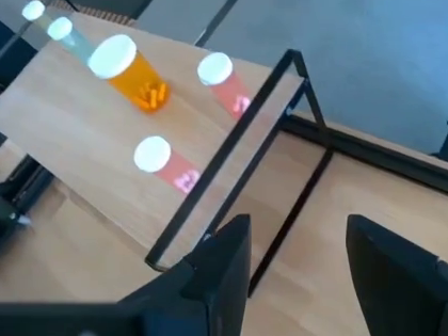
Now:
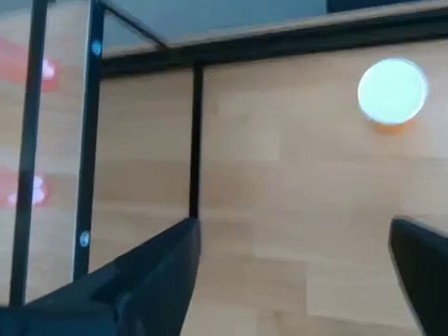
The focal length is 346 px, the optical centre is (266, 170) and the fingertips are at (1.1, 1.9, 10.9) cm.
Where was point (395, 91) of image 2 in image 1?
out of view
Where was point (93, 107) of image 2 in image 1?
[264, 149]
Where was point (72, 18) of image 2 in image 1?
[286, 84]
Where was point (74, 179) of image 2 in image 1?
[224, 193]
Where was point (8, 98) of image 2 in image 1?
[200, 107]
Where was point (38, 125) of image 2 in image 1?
[233, 149]
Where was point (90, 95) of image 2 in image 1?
[267, 141]
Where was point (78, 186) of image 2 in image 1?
[225, 199]
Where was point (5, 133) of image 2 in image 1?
[189, 133]
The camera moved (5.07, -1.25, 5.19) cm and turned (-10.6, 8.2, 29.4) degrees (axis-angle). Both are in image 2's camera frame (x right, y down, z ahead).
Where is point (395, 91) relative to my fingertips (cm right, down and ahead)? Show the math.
Match in image 1: out of view, so can't triangulate
Depth by eye ≈ 22.4 cm
Right of the camera = (x - centre x) × depth / focal length = (395 - 266) × 22.4 / 346 = 8.4 cm
Down from the camera = (y - centre y) × depth / focal length = (91 - 170) × 22.4 / 346 = -5.1 cm
From the fingertips = (right, down, depth) - fingertips = (8.4, -5.1, 22.4) - (1.1, 1.9, 10.9) = (7.3, -7.0, 11.5) cm
Is that point where the fingertips would close? no
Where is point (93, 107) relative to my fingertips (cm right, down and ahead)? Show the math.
Match in image 1: (264, 149)
Lens distortion: small
Without the rotation = (264, 149) rotated by (10.6, -8.2, -29.4) degrees = (188, 102)
Parallax in x = 188 - 93 = 95 px
Pixels from centre = 188 - 266 = -78 px
Depth = (focal length × move right - pixels from centre × move ahead) / parallax = (346 × 5.07 - (-78) × 5.19) / 95 = (1754.22 - (-404.82)) / 95 = 2159.04 / 95 = 22.7 cm
Right of the camera ≈ -11.5 cm
Down from the camera ≈ -4.2 cm
From the fingertips = (right, down, depth) - fingertips = (-11.5, -4.2, 22.7) - (1.1, 1.9, 10.9) = (-12.6, -6.1, 11.8) cm
Is that point where the fingertips would close? no
